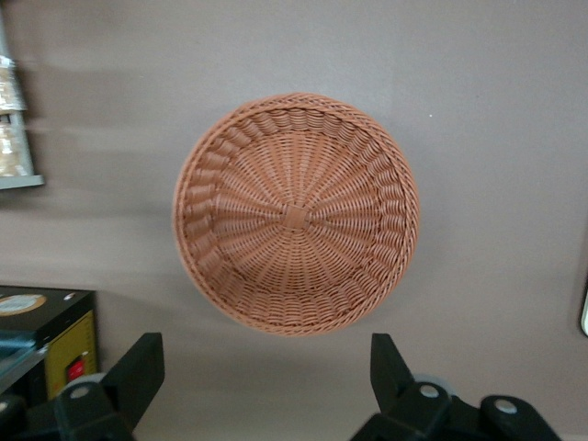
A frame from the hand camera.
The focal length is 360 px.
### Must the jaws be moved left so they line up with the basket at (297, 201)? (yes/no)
No.

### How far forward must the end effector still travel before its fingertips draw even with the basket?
304 mm.

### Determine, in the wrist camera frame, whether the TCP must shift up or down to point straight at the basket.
Up.

